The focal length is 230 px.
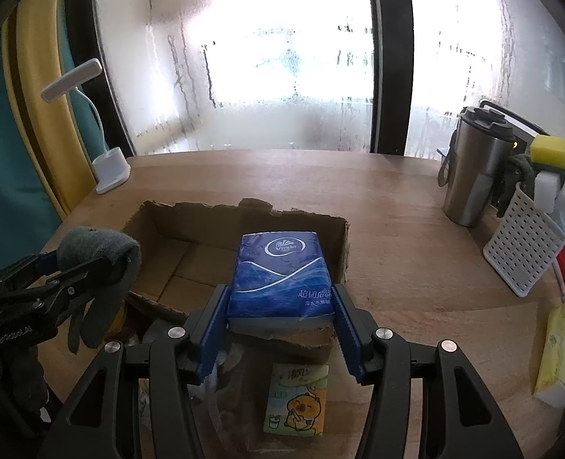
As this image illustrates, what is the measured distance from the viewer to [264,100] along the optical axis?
1.551 feet

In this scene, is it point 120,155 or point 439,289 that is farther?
point 120,155

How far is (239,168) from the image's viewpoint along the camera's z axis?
17.41 inches

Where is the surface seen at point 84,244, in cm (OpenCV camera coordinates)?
(-13.9, 1.1, 11.8)

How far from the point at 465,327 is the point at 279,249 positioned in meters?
0.223

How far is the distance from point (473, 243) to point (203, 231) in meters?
0.376

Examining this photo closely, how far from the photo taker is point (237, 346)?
0.197 meters

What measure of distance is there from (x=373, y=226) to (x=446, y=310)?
15.0 cm

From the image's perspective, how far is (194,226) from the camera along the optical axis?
0.905 ft

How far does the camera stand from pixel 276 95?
18.10 inches

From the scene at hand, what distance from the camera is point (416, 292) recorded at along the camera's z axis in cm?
21.9

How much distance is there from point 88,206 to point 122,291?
1.534 ft

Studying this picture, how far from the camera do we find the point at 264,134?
0.537 m

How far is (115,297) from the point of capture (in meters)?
0.133

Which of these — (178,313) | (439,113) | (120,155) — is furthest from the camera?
(120,155)

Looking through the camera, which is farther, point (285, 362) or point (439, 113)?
point (439, 113)

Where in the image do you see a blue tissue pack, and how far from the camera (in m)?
(281, 279), 0.118 m

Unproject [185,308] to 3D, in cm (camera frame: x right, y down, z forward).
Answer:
(-10.8, 8.8, 23.2)

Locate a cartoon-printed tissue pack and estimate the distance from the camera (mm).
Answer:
[297, 402], 141 mm
